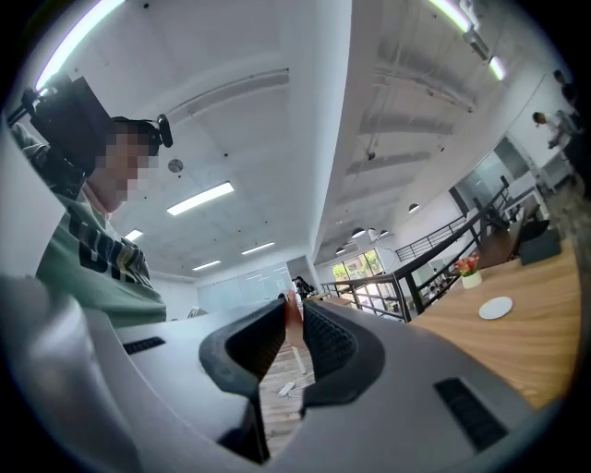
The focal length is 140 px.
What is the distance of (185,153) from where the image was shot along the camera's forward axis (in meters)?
1.854

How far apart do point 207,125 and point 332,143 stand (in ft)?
6.440

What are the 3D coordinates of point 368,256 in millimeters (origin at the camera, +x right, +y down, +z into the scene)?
(4397, 1368, 7700)

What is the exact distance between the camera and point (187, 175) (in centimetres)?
226.5

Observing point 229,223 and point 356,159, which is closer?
point 356,159

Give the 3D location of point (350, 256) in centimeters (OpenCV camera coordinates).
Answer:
(322.6, 133.8, 776.6)

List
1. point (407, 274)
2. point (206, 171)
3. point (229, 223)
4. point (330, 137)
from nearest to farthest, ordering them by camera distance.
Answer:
point (407, 274), point (330, 137), point (206, 171), point (229, 223)

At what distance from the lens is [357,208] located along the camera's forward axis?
6.136 meters

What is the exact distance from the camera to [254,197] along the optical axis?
3.600m

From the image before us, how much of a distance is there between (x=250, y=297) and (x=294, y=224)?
3.520m

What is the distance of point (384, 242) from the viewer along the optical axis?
303.83 inches

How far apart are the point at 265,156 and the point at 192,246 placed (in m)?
4.412

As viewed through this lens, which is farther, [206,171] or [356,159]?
[356,159]

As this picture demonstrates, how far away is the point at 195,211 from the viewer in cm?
320.2

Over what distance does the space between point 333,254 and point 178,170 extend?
752.5cm

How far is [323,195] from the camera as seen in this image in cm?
190.4

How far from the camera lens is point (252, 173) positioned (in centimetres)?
287.6

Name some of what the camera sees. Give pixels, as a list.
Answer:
- small orange-pink shrimp [293,311]
